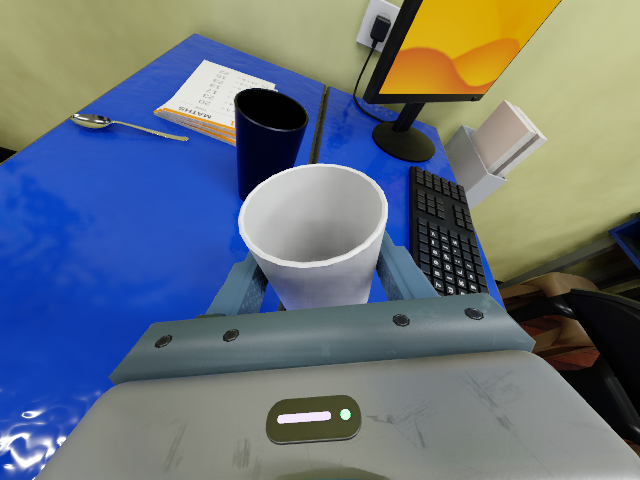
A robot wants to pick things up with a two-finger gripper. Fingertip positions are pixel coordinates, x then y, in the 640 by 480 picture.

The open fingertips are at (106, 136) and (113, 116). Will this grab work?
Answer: Yes

